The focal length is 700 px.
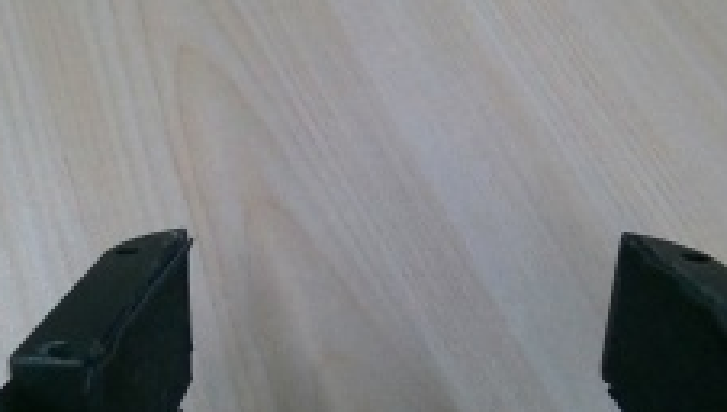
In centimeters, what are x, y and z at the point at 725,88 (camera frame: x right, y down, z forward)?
(9.0, -2.9, 17.9)

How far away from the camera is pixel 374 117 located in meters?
0.163

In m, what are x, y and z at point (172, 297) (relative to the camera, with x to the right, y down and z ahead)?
(-0.024, 0.012, 0.087)

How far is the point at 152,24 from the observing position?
0.168 m

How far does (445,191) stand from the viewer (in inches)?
6.16

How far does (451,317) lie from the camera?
14.4cm

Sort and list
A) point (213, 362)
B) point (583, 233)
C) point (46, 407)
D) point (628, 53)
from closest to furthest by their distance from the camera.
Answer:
point (46, 407) → point (213, 362) → point (583, 233) → point (628, 53)

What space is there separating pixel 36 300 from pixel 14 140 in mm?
38

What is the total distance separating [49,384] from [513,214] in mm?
112

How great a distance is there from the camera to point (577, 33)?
7.15 inches

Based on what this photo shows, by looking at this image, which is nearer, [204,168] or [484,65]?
[204,168]

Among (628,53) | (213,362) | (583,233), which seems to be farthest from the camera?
(628,53)

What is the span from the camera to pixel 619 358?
96mm

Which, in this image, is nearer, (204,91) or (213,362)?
(213,362)

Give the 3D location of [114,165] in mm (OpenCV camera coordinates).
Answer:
(-54, -9, 150)

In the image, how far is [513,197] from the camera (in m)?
0.158

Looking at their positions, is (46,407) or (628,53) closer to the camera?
(46,407)

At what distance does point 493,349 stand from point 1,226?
0.341ft

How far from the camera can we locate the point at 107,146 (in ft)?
0.498

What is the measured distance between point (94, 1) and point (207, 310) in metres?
0.085

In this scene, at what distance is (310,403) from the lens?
0.435 ft
